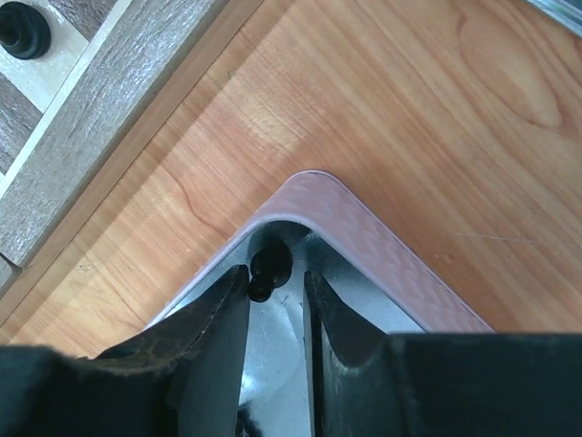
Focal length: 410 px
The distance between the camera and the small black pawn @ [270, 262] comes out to 14.5 centimeters.
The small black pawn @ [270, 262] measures 1.4 centimeters across.
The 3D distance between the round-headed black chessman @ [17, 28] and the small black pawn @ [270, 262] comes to 10.5 centimeters.
